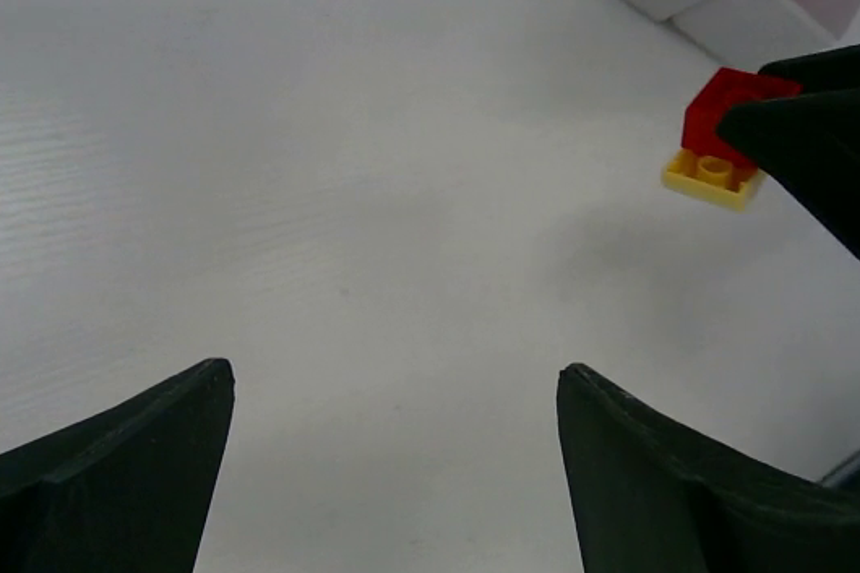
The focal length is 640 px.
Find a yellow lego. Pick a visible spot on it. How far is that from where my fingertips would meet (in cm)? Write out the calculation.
Where the fingertips would meet: at (390, 374), depth ≈ 14.9 cm
Yellow lego: at (714, 179), depth ≈ 25.4 cm
Forward = object depth - fingertip depth = 25.4 - 14.9 = 10.5 cm
Right of the fingertips ≈ 12.7 cm
Down from the fingertips ≈ -6.6 cm
Distance = √(forward² + right² + down²) = √(10.5² + 12.7² + (-6.6)²) = 17.8 cm
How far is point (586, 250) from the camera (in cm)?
39.9
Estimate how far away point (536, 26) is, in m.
0.390
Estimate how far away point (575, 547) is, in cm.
38.4
